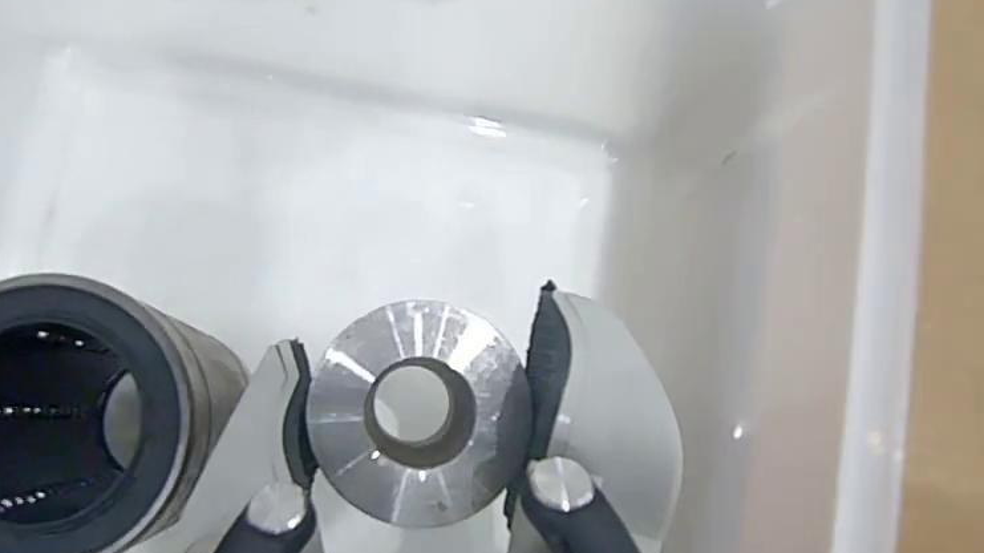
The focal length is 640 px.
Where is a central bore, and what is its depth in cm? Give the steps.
Pixel: (418, 407)
Edges: (420, 358), (420, 468)
Apparent span = 468 − 358 = 110 px
Physical span ≈ 1.9 cm
Distance = focal length × physical span ÷ apparent span = 640 × 1.9 ÷ 110 = 11.1 cm
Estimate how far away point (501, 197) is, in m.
0.19
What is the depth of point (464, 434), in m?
0.11
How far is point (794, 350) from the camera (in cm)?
10.7
